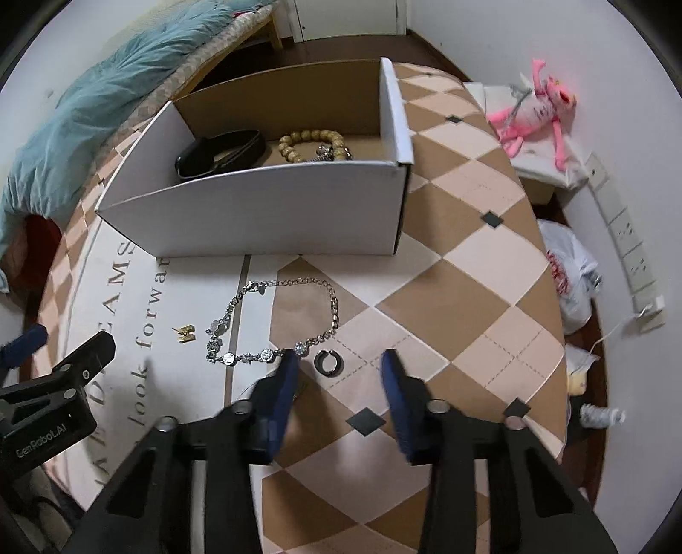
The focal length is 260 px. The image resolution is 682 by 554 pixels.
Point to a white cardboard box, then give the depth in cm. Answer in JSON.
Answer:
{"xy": [273, 213], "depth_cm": 11.5}

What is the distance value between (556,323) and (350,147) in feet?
0.624

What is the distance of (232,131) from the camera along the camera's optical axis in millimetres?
179

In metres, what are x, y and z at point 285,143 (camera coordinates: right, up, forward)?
(-0.042, 0.115, 0.181)

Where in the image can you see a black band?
[222,153]

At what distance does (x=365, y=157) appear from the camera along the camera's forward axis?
0.575 ft

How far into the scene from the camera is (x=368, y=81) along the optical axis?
0.140m

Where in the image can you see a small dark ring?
(328,362)

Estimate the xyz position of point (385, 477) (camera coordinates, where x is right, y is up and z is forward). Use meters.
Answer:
(0.023, -0.093, 0.106)

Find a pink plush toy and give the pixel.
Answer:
(537, 111)

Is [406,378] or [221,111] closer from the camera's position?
[406,378]

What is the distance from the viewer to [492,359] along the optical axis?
0.120 meters

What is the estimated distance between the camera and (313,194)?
102mm

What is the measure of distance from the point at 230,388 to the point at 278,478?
0.056m

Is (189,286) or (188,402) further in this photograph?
(189,286)

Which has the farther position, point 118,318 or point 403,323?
point 118,318

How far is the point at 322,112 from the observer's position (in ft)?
0.551

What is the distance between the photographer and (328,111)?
167mm

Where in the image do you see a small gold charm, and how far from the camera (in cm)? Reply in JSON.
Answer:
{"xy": [184, 333], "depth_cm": 14.3}

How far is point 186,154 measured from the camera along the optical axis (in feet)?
0.523

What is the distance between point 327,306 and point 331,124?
0.146 m

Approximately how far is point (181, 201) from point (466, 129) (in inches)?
9.04

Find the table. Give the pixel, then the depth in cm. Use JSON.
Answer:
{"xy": [448, 264], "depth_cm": 14.2}
